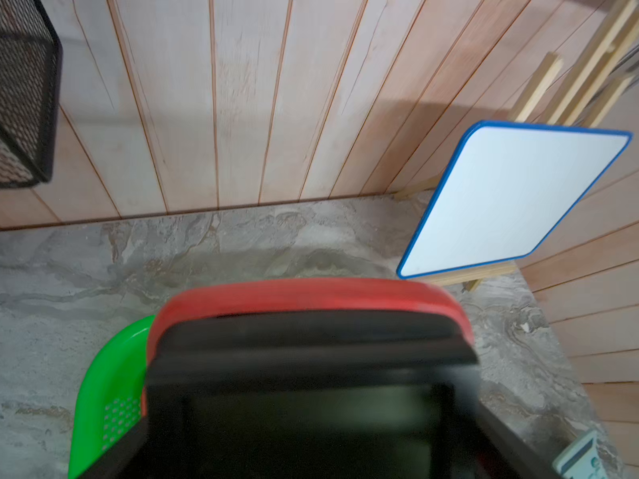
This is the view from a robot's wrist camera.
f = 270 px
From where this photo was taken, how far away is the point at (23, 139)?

About 12.8 centimetres

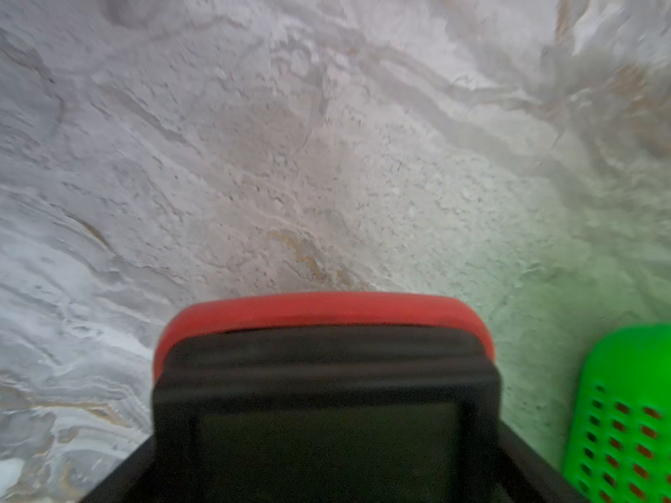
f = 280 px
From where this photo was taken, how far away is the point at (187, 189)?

About 13.5 centimetres

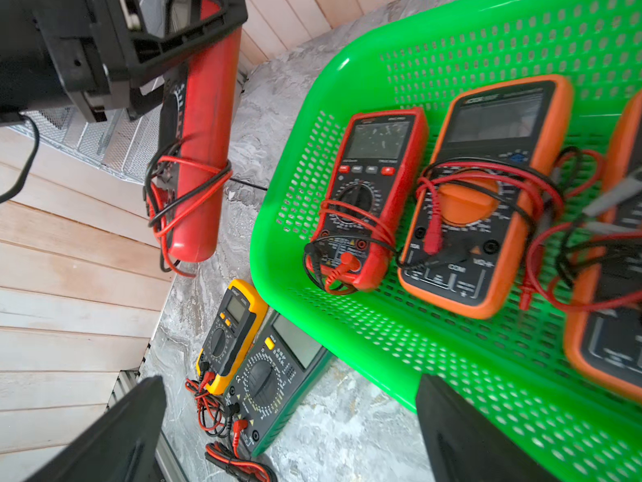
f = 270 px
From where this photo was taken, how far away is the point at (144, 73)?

About 12.0 centimetres

